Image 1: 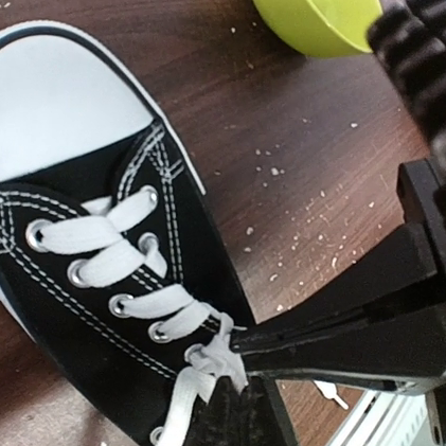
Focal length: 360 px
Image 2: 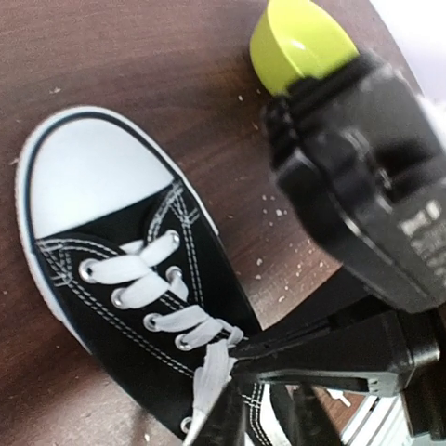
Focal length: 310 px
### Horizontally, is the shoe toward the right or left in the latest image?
left

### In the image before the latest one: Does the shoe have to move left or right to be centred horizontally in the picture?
right

